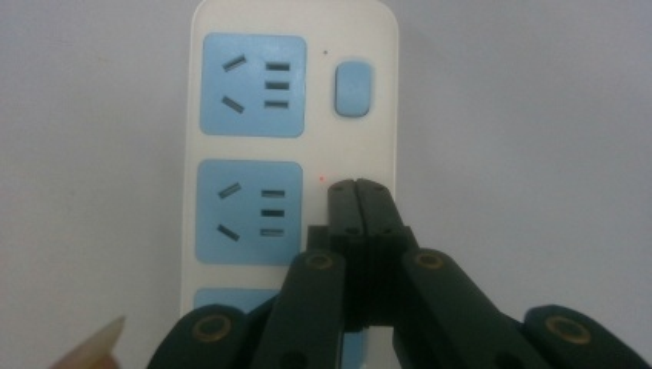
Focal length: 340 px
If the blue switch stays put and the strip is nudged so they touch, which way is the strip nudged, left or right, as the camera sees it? right
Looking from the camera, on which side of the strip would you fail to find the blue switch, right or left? left
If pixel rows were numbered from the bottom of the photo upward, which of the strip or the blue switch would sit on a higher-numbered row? the blue switch
